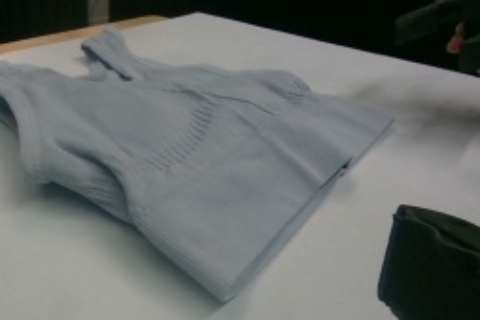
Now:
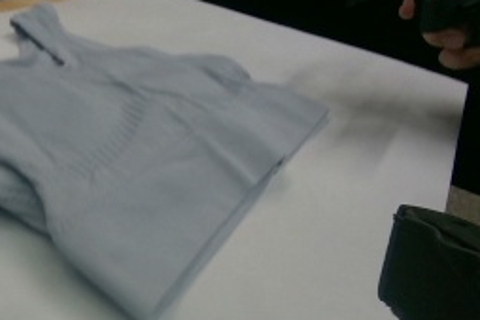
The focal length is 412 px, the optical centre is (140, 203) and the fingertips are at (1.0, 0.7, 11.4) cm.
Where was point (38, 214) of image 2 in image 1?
[119, 200]
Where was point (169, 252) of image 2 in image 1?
[242, 239]
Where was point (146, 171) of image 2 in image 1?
[217, 166]
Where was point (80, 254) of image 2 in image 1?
[159, 235]
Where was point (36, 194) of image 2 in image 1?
[118, 181]
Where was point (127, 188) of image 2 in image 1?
[200, 180]
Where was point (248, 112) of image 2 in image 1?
[311, 120]
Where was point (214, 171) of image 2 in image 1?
[282, 169]
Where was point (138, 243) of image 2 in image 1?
[214, 228]
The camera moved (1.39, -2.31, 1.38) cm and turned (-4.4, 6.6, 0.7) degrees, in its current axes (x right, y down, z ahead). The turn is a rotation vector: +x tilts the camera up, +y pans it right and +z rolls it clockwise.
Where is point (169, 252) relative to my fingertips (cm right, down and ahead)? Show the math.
Match in image 1: (242, 239)
Lens distortion: small
With the camera's turn undone = (242, 239) rotated by (4.4, -6.6, -0.7) degrees = (193, 206)
Disparity in y = 206 - 252 = -46 px
Pixels from centre = 206 - 203 = 3 px
Depth = (focal length × move down - pixels from centre × move ahead) / disparity = (412 × (-2.31) - 3 × 1.38) / (-46) = (-951.72 - 4.14) / (-46) = -955.86 / (-46) = 20.8 cm
Right of the camera = (x - centre x) × depth / focal length = (169 - 140) × 20.8 / 412 = 1.5 cm
Down from the camera = (y - centre y) × depth / focal length = (252 - 203) × 20.8 / 412 = 2.5 cm
From the fingertips = (right, down, depth) - fingertips = (1.5, 2.5, 20.8) - (1.0, 0.7, 11.4) = (0.5, 1.8, 9.4) cm
Between the fingers? no
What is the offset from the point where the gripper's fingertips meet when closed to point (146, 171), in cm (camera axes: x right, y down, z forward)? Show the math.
Match in image 1: (217, 166)
Lens distortion: small
With the camera's turn undone = (217, 166) rotated by (4.4, -6.6, -0.7) degrees = (169, 134)
Disparity in y = 134 - 171 = -37 px
Pixels from centre = 134 - 203 = -69 px
Depth = (focal length × move down - pixels from centre × move ahead) / disparity = (412 × (-2.31) - (-69) × 1.38) / (-37) = (-951.72 - (-95.22)) / (-37) = -856.5 / (-37) = 23.1 cm
Right of the camera = (x - centre x) × depth / focal length = (146 - 140) × 23.1 / 412 = 0.3 cm
Down from the camera = (y - centre y) × depth / focal length = (171 - 203) × 23.1 / 412 = -1.8 cm
From the fingertips = (right, down, depth) - fingertips = (0.3, -1.8, 23.1) - (1.0, 0.7, 11.4) = (-0.7, -2.5, 11.7) cm
Between the fingers? no
